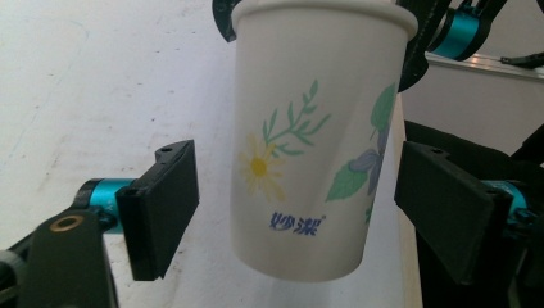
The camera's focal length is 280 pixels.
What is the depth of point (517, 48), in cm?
107.2
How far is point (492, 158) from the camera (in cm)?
32.9
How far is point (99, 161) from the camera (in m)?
0.217
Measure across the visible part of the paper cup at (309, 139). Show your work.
Actual span ≈ 4.8 cm
Edges: (234, 139), (385, 140)
Span in pixels = √((385 − 234)² + (140 − 139)²) = 151 px
